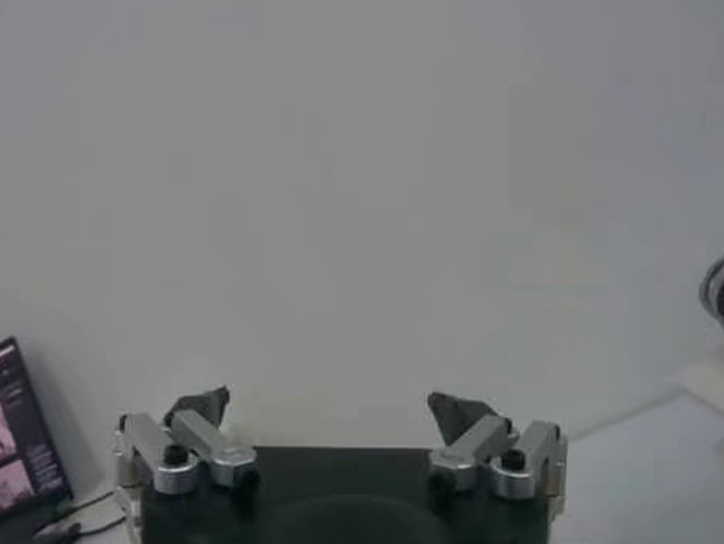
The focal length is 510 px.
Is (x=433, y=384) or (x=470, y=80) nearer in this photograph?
(x=470, y=80)

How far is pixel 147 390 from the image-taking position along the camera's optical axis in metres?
0.729

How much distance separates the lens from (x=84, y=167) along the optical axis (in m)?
0.686

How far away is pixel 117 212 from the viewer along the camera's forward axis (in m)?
0.693

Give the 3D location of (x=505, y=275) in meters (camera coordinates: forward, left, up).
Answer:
(0.670, -0.179, -0.004)

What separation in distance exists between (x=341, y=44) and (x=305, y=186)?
181 millimetres

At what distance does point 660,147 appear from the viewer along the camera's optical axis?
2.078ft

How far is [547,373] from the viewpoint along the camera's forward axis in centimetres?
68.4

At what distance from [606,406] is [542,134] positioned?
351 millimetres

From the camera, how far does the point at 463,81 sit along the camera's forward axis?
0.639 m

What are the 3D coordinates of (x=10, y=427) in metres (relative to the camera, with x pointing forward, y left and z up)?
(0.706, 0.522, -0.231)

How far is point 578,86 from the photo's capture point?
2.067 ft

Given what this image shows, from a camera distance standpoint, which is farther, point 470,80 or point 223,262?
point 223,262

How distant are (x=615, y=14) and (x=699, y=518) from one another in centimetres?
53.1

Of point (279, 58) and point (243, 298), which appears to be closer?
point (279, 58)

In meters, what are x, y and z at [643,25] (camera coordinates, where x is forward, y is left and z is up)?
(0.613, -0.319, 0.280)

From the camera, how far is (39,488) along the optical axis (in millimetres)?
704

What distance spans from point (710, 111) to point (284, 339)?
0.580 metres

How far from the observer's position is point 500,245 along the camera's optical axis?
66.5cm

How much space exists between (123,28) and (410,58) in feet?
1.254

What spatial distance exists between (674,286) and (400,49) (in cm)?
44.1
